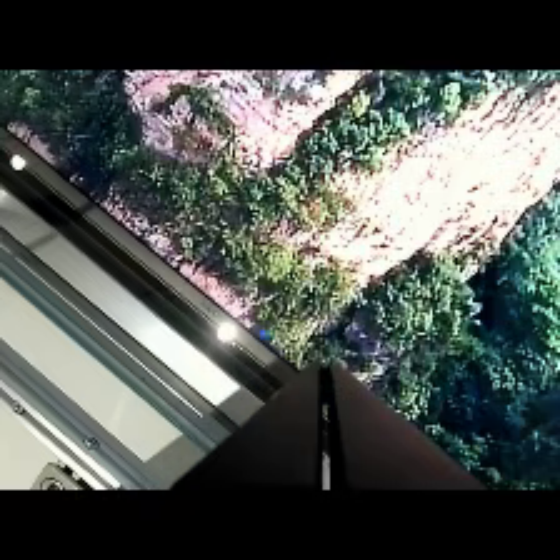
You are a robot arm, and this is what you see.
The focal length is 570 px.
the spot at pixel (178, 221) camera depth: 32 centimetres
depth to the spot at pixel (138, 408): 36 centimetres
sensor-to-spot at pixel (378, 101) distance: 29 centimetres
